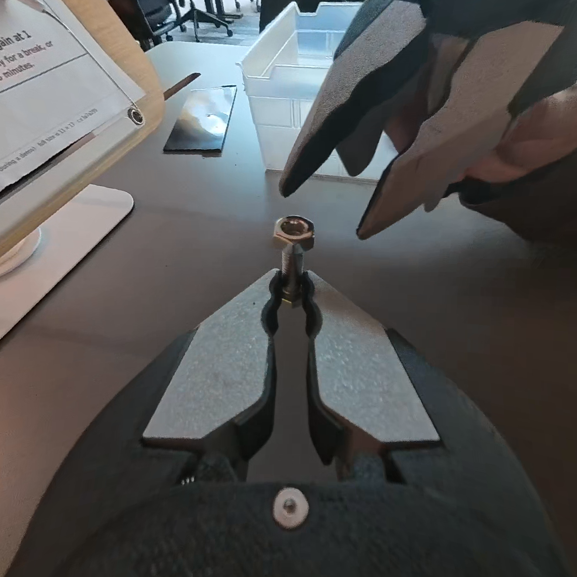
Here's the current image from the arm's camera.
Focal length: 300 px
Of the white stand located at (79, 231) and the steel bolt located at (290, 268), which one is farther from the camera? white stand
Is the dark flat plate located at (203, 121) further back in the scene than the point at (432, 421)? yes
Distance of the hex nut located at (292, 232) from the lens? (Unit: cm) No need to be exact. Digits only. 13
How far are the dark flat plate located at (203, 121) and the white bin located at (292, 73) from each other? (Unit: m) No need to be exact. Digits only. 0.21
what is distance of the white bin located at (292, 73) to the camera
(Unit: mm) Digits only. 256
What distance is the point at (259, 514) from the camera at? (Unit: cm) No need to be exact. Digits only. 5
